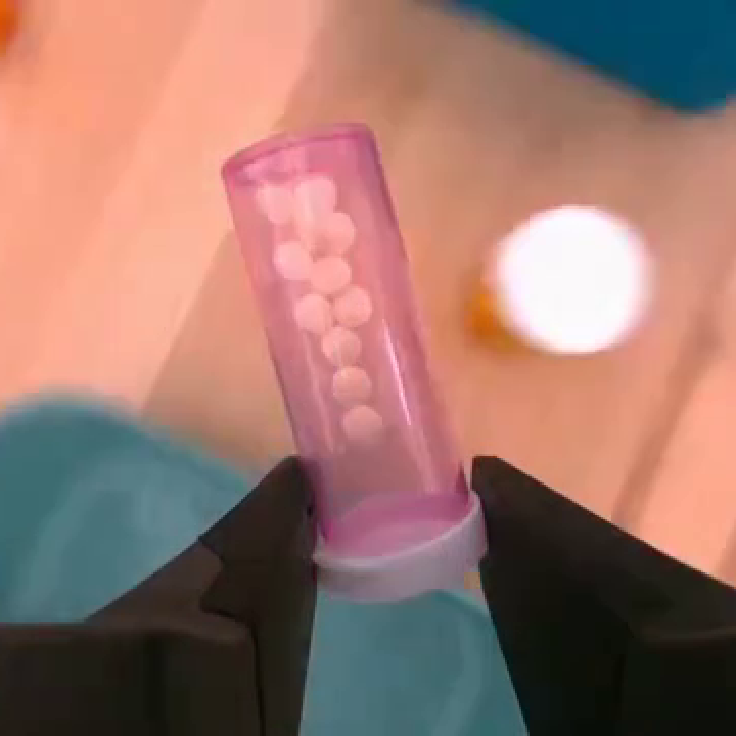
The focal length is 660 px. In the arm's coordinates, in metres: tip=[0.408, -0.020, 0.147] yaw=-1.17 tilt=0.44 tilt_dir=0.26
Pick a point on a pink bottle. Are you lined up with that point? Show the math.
Pink bottle: at (344, 350)
Going straight down, the gripper lands at: (399, 489)
Gap right in the picture ≈ -0.009 m
Gap up in the picture ≈ 0.021 m
Picture right, in the arm's axes = (cos(yaw), sin(yaw)) = (cos(-1.17), sin(-1.17)) = (0.390, -0.921)
Picture up, in the arm's axes = (-sin(yaw), cos(yaw)) = (0.921, 0.390)
Move = gap right × picture right + gap up × picture up = -0.009 × (0.390, -0.921) + 0.021 × (0.921, 0.390) = (0.016, 0.016) m
New position = tip + move = (0.408, -0.020) + (0.016, 0.016) = (0.424, -0.004) m
Length of the move = √(0.016² + 0.016²) = 0.023 m
Lined up (within 0.02 m)? 0.023 ≥ 0.02, so no
